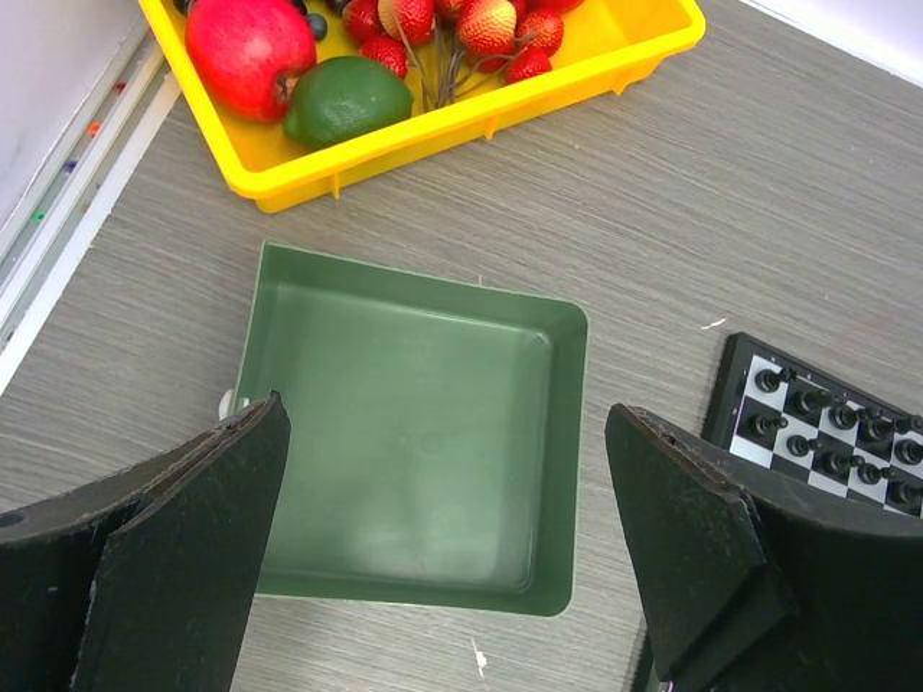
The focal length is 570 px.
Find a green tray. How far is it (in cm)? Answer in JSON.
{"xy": [570, 433], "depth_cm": 34.3}
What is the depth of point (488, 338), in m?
0.391
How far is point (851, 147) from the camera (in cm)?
50.5
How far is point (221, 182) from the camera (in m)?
0.379
